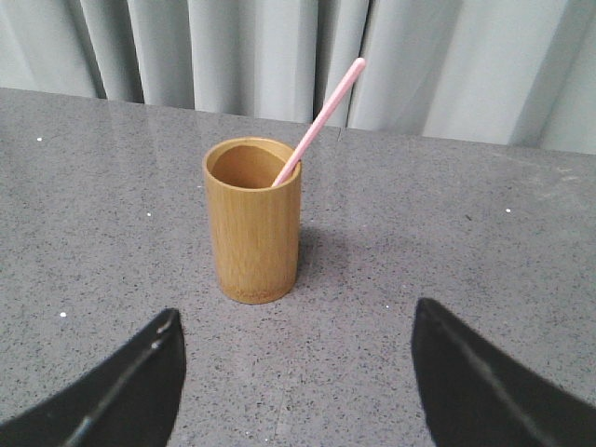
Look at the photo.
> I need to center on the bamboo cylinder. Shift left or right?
left
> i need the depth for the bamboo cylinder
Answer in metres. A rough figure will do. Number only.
0.35
